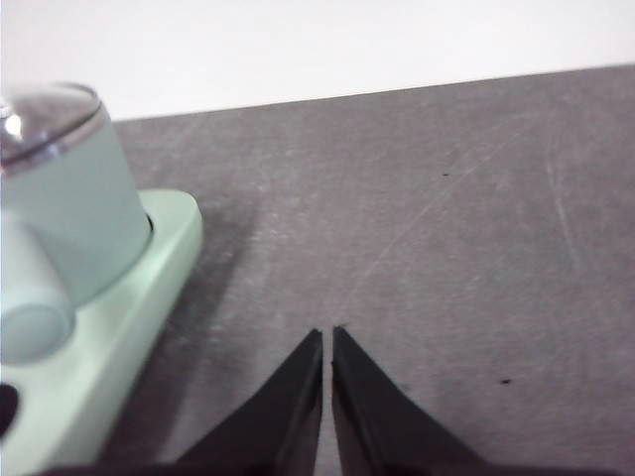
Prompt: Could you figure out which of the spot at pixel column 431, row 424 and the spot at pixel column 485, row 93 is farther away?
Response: The spot at pixel column 485, row 93

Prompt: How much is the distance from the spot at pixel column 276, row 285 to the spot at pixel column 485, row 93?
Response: Roughly 17.8 inches

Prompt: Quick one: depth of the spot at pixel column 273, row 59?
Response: Roughly 26.4 inches

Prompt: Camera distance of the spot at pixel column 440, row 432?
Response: Roughly 2.9 inches

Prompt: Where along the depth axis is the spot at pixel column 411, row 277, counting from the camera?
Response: Roughly 12.7 inches

